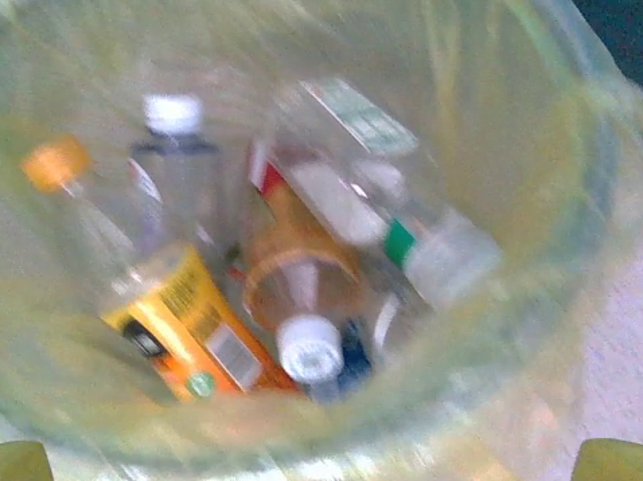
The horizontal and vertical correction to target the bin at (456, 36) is 7 centimetres to the right and 6 centimetres up.
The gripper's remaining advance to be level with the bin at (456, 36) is 18 centimetres.
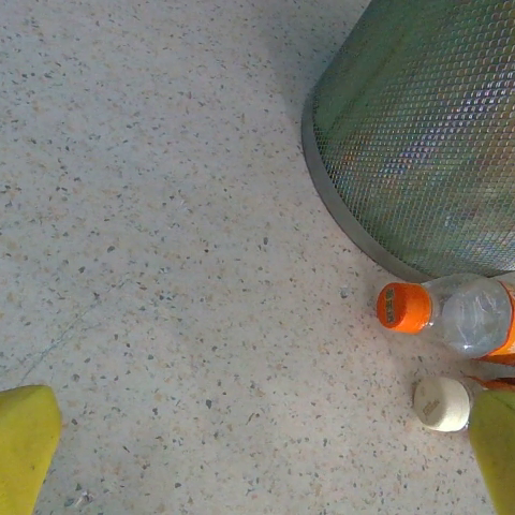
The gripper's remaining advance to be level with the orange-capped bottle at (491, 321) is 14 centimetres.
